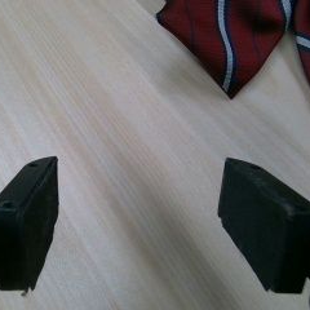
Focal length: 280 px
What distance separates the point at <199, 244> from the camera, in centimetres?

14.4 centimetres

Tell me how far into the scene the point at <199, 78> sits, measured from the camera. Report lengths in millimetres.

166 millimetres

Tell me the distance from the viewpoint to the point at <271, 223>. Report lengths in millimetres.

77 millimetres

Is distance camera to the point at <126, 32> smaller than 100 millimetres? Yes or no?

no

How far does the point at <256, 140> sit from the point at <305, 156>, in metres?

0.025 metres

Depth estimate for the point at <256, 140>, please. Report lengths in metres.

0.157 metres

